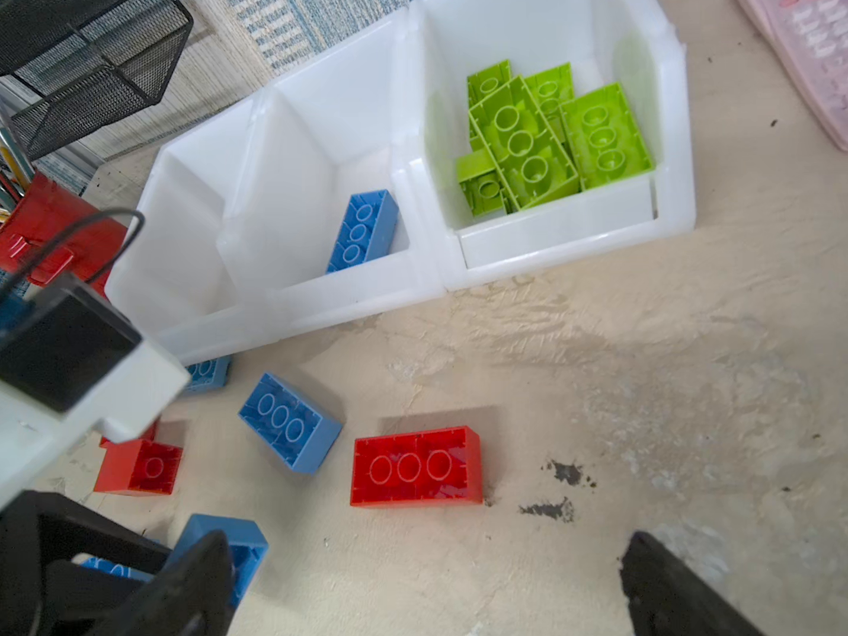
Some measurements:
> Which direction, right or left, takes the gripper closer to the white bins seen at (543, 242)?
Right.
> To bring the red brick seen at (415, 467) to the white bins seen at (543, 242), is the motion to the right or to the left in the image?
Right.
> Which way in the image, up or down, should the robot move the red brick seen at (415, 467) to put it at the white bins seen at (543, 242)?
Up.
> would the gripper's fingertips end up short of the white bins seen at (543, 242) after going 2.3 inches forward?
Yes.
